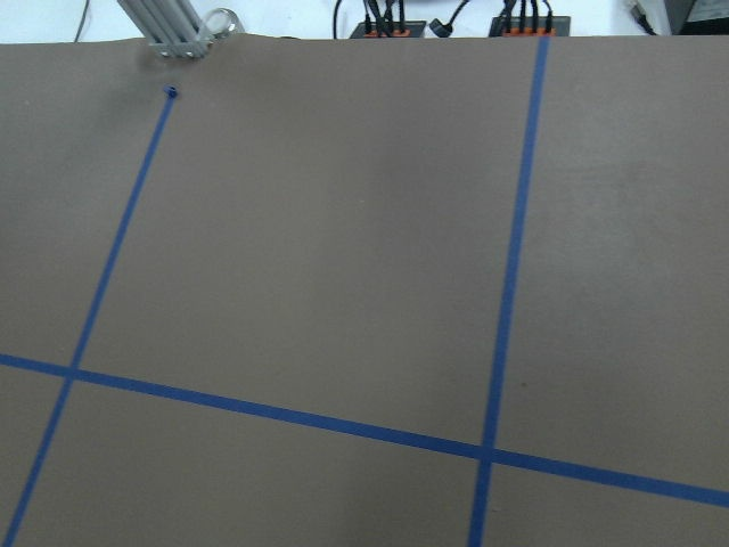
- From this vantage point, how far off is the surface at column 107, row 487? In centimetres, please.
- Approximately 46.0 cm.
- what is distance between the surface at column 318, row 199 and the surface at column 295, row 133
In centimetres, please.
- I'd say 8.5 cm.
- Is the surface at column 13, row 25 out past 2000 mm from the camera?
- No.
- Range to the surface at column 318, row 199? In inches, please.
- Its depth is about 20.2 in.
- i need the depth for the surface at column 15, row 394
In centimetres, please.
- Maybe 51.3 cm.
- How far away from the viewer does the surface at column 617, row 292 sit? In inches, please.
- I'd say 16.6 in.
